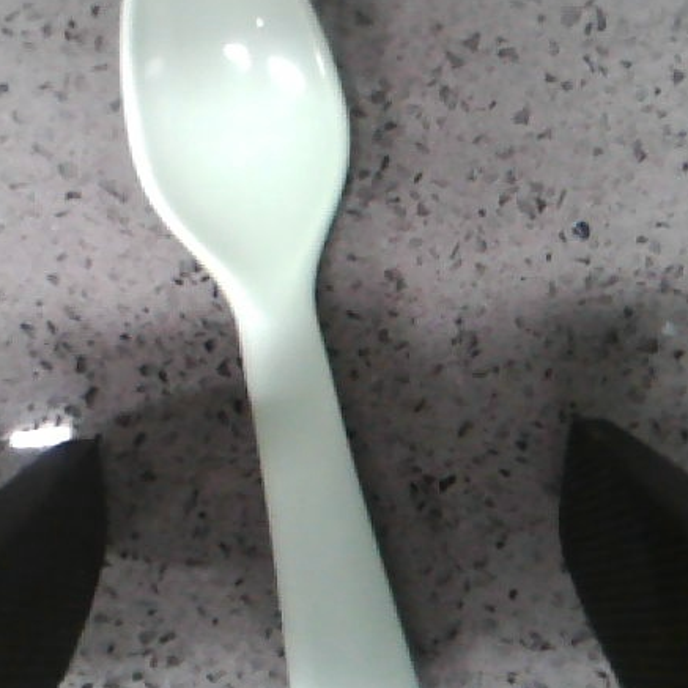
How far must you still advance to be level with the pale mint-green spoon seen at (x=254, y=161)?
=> 1.6 cm
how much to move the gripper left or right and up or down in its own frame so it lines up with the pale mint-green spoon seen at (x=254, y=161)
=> 1.2 cm left and 4.6 cm up
